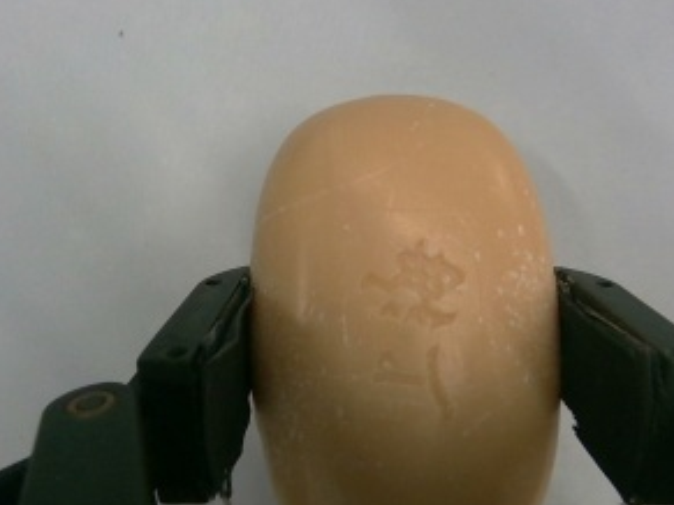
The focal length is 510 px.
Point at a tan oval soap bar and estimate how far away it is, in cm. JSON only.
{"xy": [406, 353], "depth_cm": 7.1}
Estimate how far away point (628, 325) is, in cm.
7.3
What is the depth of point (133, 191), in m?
0.136
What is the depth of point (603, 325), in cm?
7.6
